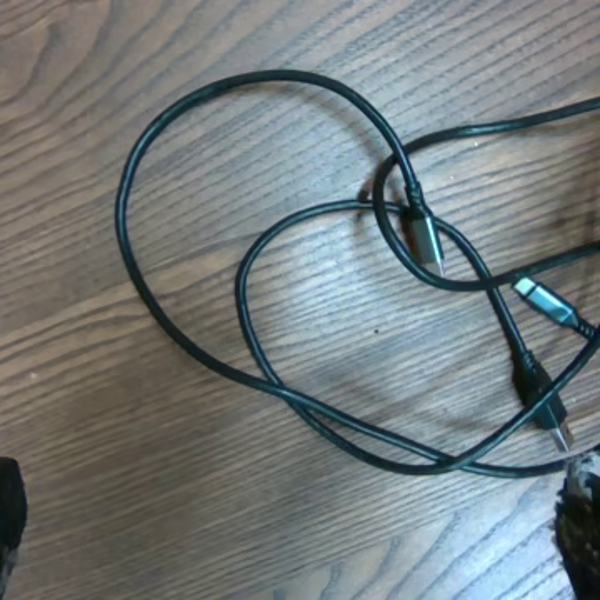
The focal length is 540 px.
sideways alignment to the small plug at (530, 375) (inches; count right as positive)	4.2
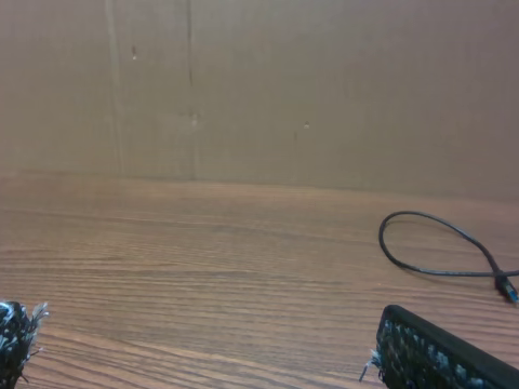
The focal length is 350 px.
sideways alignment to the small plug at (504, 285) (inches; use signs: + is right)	12.0
